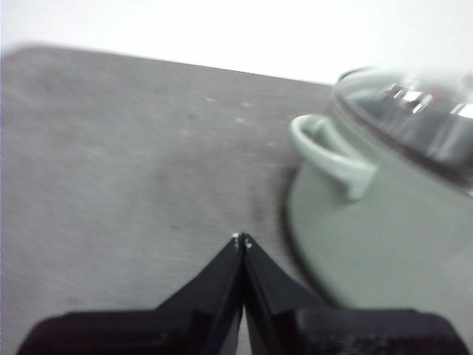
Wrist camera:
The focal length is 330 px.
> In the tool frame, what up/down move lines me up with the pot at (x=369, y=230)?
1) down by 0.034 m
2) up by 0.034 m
1) down by 0.034 m
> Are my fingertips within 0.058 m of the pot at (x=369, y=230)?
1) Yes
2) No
2) No
